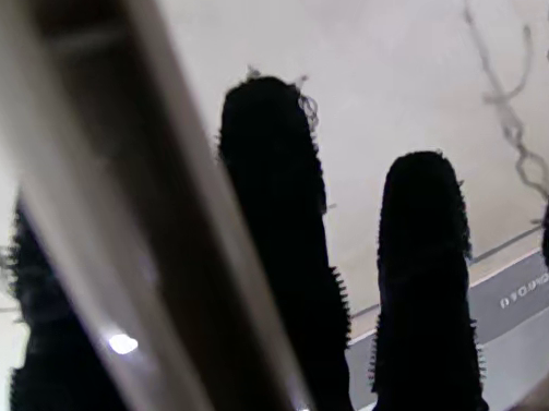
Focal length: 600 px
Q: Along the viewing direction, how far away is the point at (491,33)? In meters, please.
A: 0.351 meters.
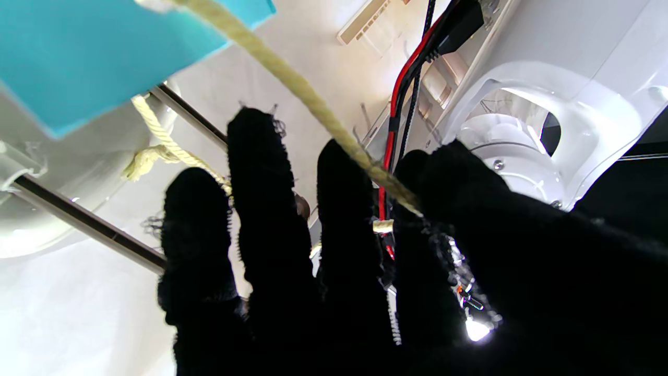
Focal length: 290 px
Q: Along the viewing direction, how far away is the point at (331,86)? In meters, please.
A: 0.576 meters.
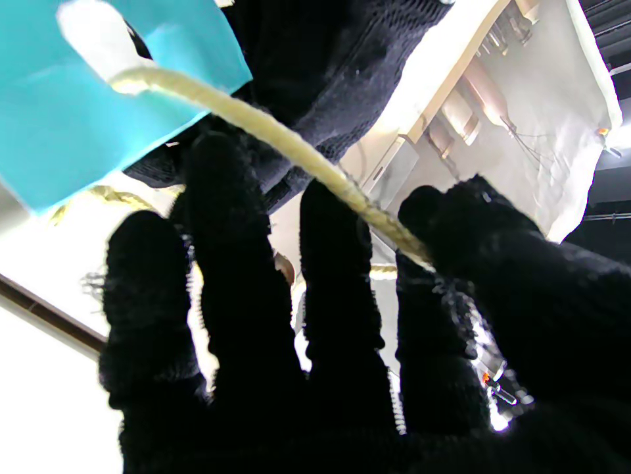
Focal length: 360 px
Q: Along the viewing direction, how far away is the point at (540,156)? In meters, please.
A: 0.853 meters.
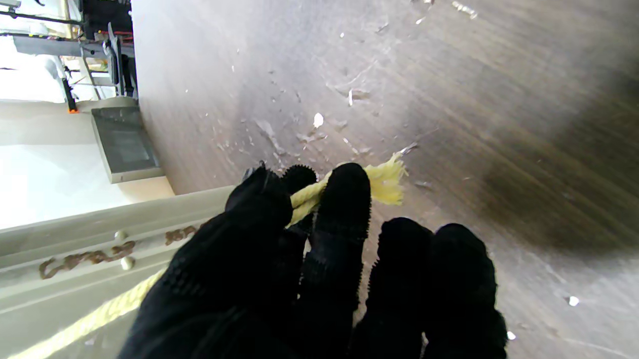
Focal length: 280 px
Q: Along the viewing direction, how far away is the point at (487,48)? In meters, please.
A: 0.132 meters.
